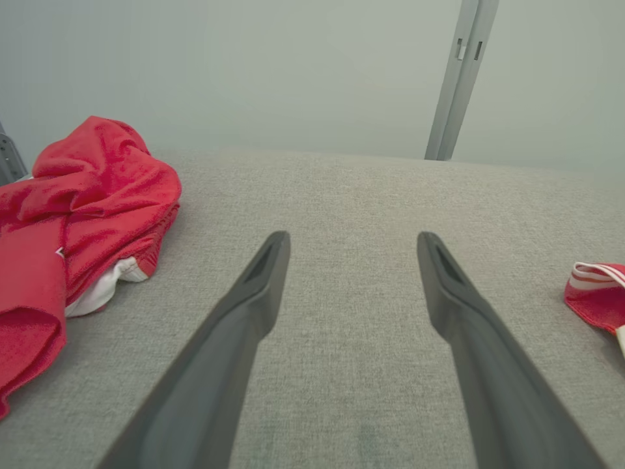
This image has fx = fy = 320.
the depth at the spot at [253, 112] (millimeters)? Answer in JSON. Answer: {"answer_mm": 620}
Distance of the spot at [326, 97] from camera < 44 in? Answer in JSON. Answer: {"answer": true}
